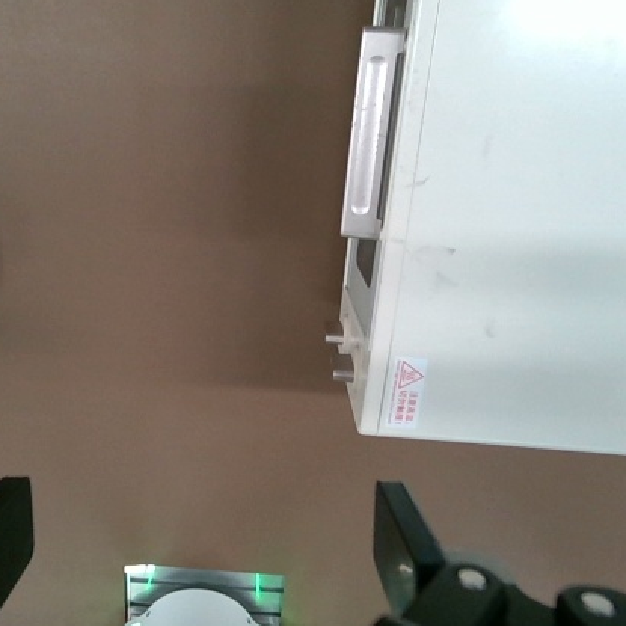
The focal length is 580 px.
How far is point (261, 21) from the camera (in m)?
0.528
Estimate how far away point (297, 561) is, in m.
0.707
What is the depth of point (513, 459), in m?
0.654
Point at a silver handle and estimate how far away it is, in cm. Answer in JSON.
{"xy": [383, 42], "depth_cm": 35.7}
